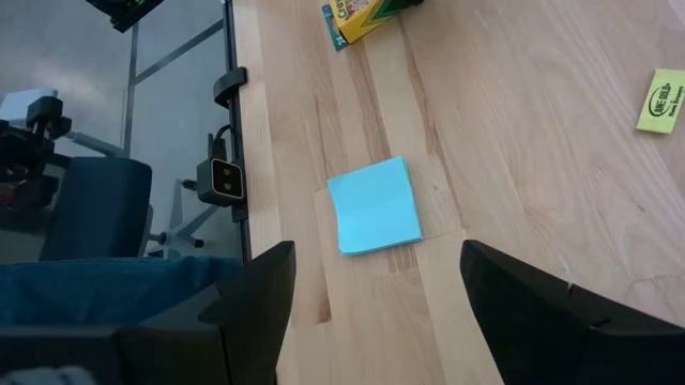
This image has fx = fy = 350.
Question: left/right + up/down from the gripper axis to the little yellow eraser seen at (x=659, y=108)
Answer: right 21 cm, then up 3 cm

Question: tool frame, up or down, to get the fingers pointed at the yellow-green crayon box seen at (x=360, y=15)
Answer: up

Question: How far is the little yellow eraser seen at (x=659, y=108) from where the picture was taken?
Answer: around 24 cm

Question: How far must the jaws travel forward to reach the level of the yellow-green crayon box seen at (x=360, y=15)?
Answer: around 30 cm

